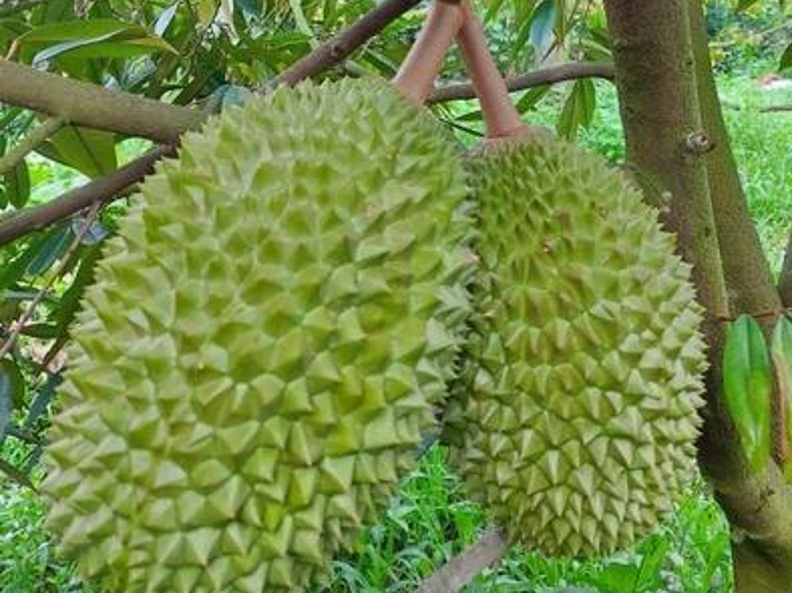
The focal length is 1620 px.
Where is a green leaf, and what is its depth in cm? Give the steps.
Pixel: (748, 388)
Endpoints: (740, 316), (756, 471)
Size in the image = √((756 - 740)² + (471 - 316)²) = 156 px
Real size ≈ 8.8 cm
Depth = focal length · real size / size in the image = 1620 · 8.8 / 156 = 91.4 cm
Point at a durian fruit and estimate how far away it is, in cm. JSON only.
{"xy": [262, 352], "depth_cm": 82.6}
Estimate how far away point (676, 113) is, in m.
1.044
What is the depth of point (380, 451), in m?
0.848
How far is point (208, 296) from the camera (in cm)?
83.7
